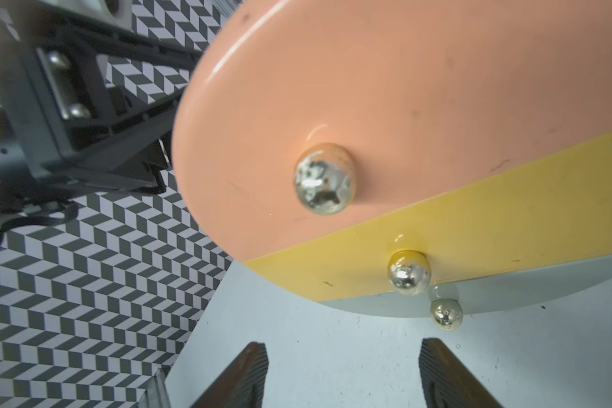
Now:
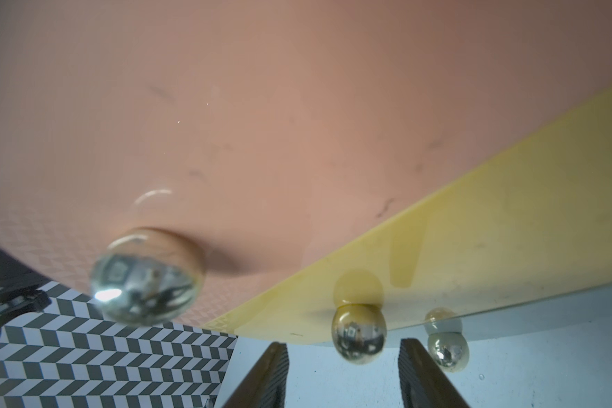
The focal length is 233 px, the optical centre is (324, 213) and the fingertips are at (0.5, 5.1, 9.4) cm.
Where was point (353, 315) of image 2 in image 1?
[407, 256]
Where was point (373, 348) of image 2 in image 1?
[420, 285]
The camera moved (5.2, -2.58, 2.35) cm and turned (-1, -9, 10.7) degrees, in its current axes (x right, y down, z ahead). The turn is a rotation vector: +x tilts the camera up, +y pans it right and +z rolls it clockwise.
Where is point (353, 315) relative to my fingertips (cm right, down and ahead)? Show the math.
In image 1: (407, 256)
Lens distortion: small
Without the rotation = (407, 256) rotated by (1, 9, -10.7) degrees = (457, 234)
Shift in x = 457 - 353 = 104 px
Pixels from centre = 457 - 324 = 133 px
Depth = (focal length * move right - pixels from centre * move ahead) / shift = (233 * 5.2 - 133 * 2.35) / 104 = (1211.6 - 312.55) / 104 = 899.05 / 104 = 8.6 cm
Right of the camera ~ 1.1 cm
Down from the camera ~ 3.5 cm
From the fingertips = (right, down, depth) - fingertips = (1.1, 3.5, 8.6) - (0.5, 5.1, 9.4) = (0.6, -1.6, -0.8) cm
Between the fingers? maybe
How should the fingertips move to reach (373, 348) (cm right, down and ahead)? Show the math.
In image 1: (420, 285)
Lens distortion: small
Without the rotation = (420, 285) rotated by (1, 9, -10.7) degrees = (478, 262)
Shift in x = 478 - 373 = 105 px
Pixels from centre = 478 - 324 = 154 px
Depth = (focal length * move right - pixels from centre * move ahead) / shift = (233 * 5.2 - 154 * 2.35) / 105 = (1211.6 - 361.9) / 105 = 849.7 / 105 = 8.1 cm
Right of the camera ~ 1.7 cm
Down from the camera ~ 4.4 cm
From the fingertips = (right, down, depth) - fingertips = (1.7, 4.4, 8.1) - (0.5, 5.1, 9.4) = (1.2, -0.7, -1.3) cm
Between the fingers? maybe
